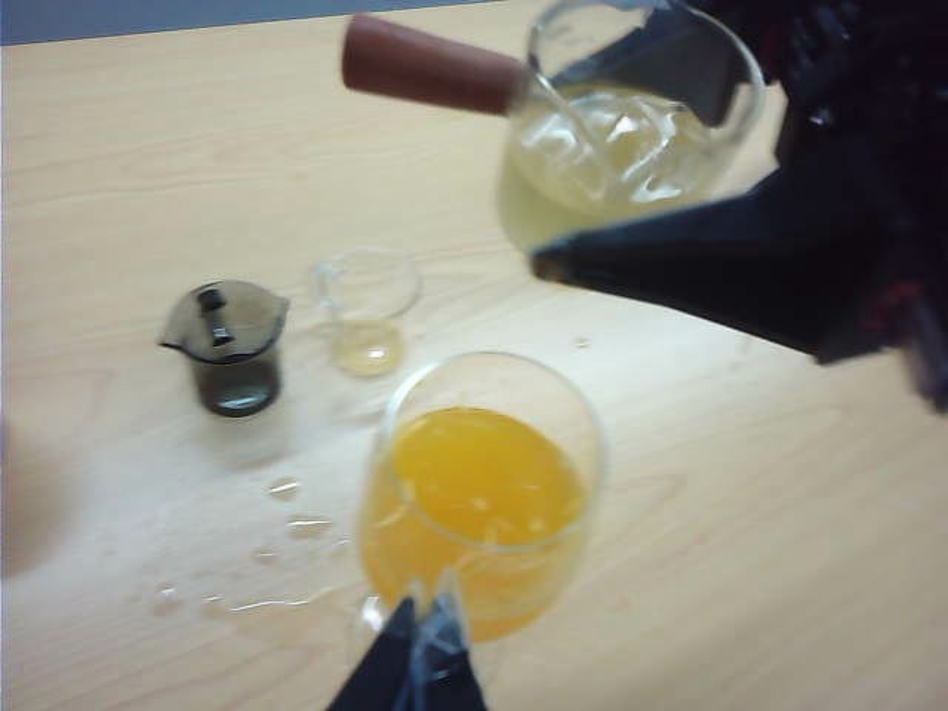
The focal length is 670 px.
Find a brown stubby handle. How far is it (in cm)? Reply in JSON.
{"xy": [393, 59], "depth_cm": 17.1}
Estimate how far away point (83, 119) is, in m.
0.54
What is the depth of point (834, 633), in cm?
38.5
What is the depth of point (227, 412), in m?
0.40
